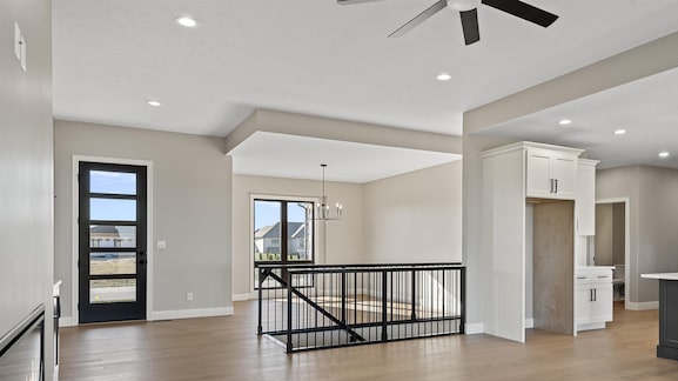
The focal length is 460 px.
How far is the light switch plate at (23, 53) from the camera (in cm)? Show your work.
Edges: (23, 36), (23, 71)
Real size ≈ 14.1 cm
Size in the image = 71 - 36 = 35 px
Depth = focal length * real size / size in the image = 460 * 14.1 / 35 = 185.3 cm
